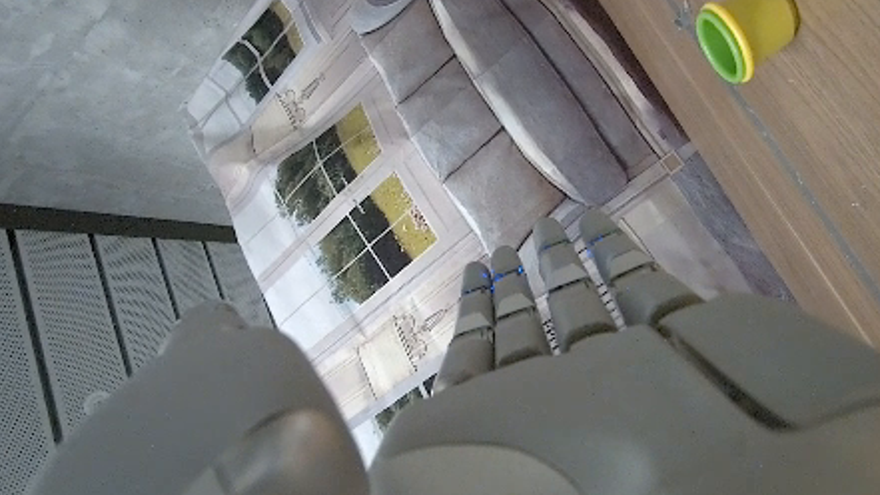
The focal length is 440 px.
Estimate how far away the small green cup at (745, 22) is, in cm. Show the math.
True span: about 4.6 cm
Edges: (725, 0), (774, 54)
Apparent span = sqrt((774 - 725)^2 + (54 - 0)^2) = 73 px
Depth = focal length * true span / apparent span = 440 * 4.6 / 73 = 27.7 cm
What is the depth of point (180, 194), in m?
1.62
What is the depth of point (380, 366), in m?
0.86
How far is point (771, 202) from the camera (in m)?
0.51
